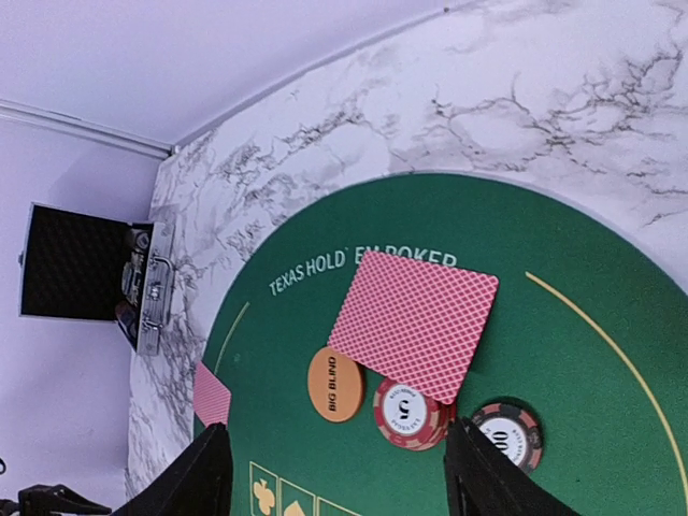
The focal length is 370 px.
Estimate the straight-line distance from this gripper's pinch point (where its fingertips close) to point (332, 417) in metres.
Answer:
0.135

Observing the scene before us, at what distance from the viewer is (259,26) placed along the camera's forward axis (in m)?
0.287

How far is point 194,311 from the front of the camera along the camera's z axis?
1.373 feet

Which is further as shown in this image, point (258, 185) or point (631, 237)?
point (258, 185)

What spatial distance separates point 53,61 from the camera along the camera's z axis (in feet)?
1.124

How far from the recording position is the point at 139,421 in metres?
0.573

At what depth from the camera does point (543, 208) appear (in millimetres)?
149

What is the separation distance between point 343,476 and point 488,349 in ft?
0.416

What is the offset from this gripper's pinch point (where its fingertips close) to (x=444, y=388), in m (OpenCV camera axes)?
(0.049, 0.009, 0.064)

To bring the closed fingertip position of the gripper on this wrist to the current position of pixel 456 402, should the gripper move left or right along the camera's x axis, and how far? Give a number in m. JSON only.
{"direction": "right", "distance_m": 0.058}

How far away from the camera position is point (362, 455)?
199mm

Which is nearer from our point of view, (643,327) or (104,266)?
(643,327)

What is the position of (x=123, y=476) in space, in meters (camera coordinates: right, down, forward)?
(-0.501, 0.522, 0.667)

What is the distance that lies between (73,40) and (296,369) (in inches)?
16.75

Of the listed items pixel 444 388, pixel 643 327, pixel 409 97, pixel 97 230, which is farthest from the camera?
pixel 97 230

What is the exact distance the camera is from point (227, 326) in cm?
34.6

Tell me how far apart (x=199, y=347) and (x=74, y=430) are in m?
0.528

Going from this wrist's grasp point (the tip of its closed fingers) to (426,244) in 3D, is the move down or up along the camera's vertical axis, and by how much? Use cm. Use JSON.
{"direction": "up", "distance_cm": 5.8}

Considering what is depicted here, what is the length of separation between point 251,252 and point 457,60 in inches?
9.34

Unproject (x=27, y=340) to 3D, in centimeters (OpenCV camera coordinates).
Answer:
(-60.8, 16.8, 54.2)

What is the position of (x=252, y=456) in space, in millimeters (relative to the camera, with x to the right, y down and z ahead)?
(-72, 174, 283)

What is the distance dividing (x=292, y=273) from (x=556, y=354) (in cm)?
19.3

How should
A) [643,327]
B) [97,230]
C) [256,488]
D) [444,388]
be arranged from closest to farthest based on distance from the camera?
[643,327]
[444,388]
[256,488]
[97,230]

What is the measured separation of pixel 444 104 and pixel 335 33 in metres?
0.149

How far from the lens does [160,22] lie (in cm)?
28.0

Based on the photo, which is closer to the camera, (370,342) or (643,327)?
(643,327)

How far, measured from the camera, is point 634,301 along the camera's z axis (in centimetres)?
11.3
